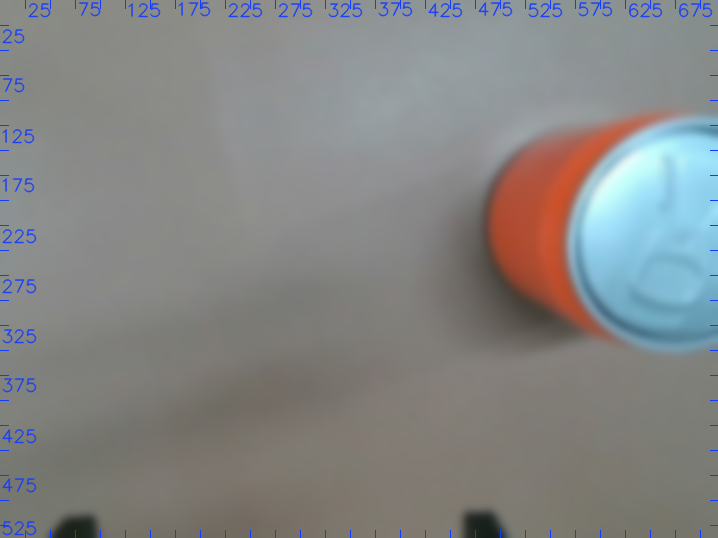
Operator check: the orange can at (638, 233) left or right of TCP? Right.
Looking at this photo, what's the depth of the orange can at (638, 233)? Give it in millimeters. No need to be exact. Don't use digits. Four hundred thirty-five millimetres.
